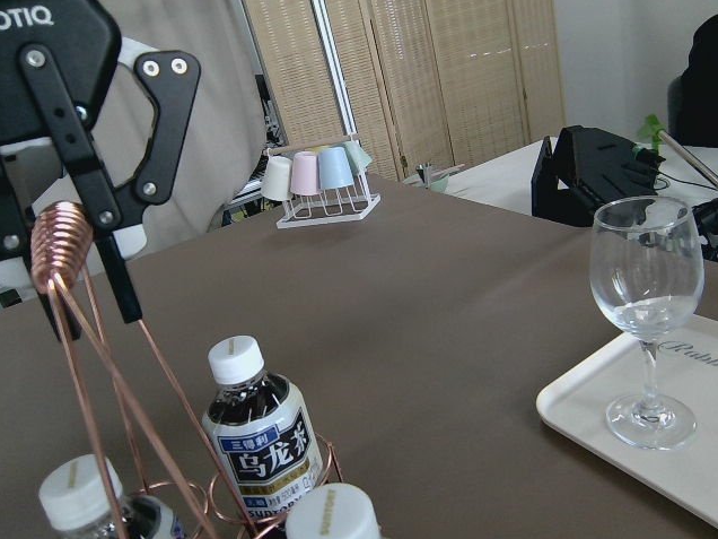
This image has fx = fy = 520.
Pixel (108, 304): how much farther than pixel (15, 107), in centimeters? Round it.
87
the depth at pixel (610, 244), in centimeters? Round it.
37
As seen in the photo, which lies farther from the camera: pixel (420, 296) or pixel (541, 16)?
pixel (541, 16)
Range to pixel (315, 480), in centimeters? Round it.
34
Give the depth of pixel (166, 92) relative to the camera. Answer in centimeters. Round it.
21
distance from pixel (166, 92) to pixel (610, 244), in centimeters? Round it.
31
